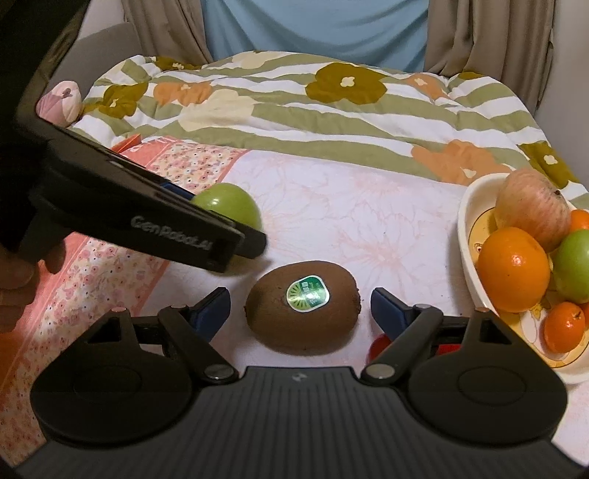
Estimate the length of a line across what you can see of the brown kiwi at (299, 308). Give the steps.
Physical span ≈ 6.3 cm
Edges: (246, 315), (359, 301)
Span in the image = √((359 - 246)² + (315 - 301)²) = 114 px
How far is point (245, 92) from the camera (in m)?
0.795
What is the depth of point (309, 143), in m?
0.612
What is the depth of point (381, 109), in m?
0.663
